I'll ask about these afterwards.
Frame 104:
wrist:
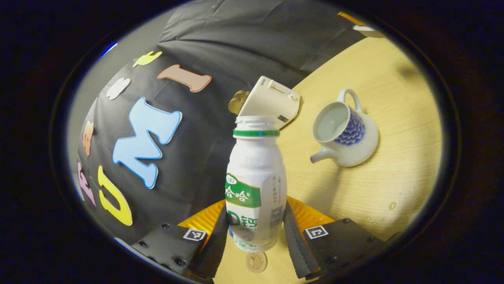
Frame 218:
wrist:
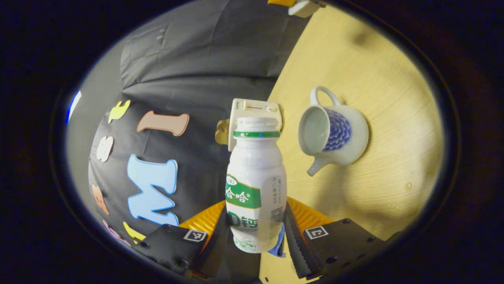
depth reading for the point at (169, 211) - 381 mm
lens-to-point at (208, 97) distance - 632 mm
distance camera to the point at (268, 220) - 94 mm
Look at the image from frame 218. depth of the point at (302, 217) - 87 mm
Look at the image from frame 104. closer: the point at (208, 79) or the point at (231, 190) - the point at (231, 190)
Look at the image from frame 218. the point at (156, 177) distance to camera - 419 mm
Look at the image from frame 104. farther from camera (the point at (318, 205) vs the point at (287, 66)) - the point at (287, 66)
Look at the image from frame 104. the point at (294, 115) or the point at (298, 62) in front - the point at (294, 115)
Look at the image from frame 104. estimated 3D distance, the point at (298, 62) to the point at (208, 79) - 496 mm
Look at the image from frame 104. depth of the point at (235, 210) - 96 mm
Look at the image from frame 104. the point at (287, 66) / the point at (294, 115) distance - 443 mm
